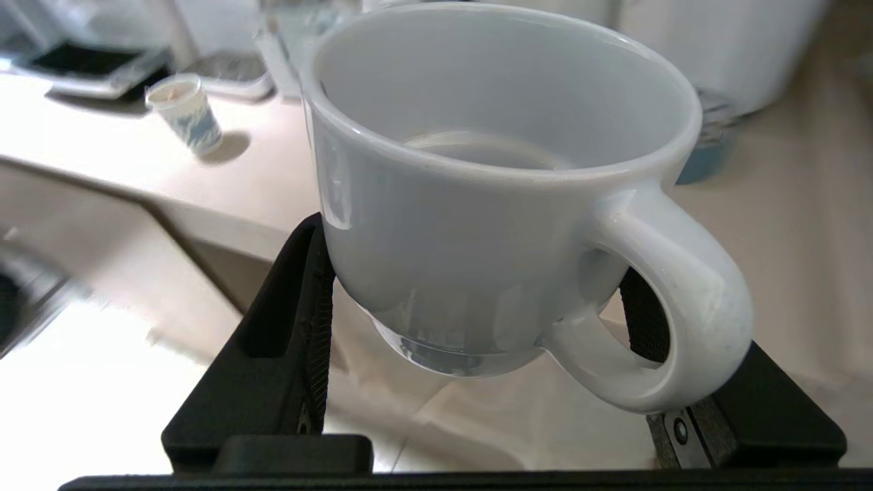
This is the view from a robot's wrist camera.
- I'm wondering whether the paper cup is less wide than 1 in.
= no
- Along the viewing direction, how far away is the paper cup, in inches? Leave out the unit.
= 23.5
